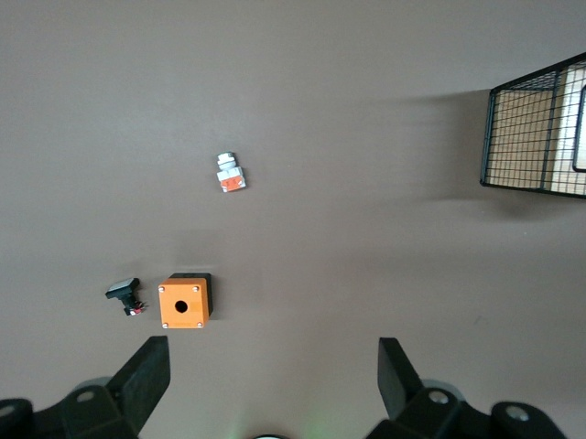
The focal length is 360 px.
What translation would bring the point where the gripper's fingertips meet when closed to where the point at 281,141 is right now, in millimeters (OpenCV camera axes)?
(-14, -201, 435)

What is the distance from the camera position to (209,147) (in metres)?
0.604

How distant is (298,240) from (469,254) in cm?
30.2

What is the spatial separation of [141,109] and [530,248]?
715 mm

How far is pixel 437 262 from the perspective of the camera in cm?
62.9

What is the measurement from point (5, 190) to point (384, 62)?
69.1 cm

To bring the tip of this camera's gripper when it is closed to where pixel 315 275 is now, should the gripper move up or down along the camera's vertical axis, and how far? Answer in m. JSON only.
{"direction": "down", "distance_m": 0.032}

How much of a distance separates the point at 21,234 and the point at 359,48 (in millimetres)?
677

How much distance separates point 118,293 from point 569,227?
0.797 m

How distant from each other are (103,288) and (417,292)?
22.75 inches

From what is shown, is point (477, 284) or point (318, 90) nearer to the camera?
point (318, 90)

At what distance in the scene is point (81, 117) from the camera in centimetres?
60.0

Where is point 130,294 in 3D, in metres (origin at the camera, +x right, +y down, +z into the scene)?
(-0.293, 0.127, 0.626)

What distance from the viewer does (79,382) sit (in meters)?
0.689

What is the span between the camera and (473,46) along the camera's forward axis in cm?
56.5

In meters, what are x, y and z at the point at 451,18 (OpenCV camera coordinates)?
(0.248, -0.326, 0.559)

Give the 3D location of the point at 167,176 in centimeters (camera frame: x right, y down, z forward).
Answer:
(-22.3, -8.2, 61.4)

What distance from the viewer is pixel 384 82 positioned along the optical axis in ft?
1.899

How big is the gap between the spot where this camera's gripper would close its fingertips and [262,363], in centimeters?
54.9

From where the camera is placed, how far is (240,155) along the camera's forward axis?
1.984 feet

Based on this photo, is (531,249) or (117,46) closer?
(117,46)

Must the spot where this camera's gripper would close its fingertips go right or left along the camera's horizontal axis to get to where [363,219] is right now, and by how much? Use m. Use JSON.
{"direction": "right", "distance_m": 0.127}

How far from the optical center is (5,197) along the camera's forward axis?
62.8cm

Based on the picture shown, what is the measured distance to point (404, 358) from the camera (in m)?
0.131

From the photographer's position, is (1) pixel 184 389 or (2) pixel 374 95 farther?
(1) pixel 184 389
